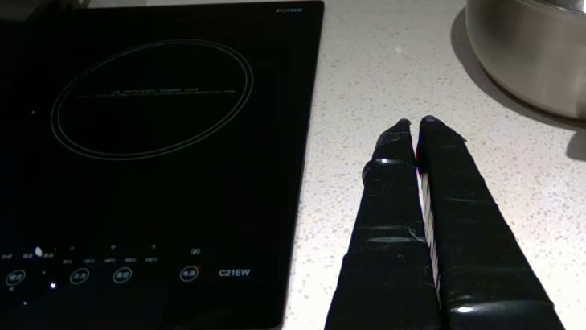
closest between the point at column 344, row 13 and the point at column 303, row 199: The point at column 303, row 199
closest between the point at column 118, row 160 and the point at column 323, row 296: The point at column 323, row 296
the point at column 158, row 272 depth: 15.0 inches
the point at column 263, row 324 camera depth: 13.3 inches
depth of the point at column 112, row 288: 14.8 inches
dist the point at column 323, row 296 to the point at column 118, row 160: 8.8 inches
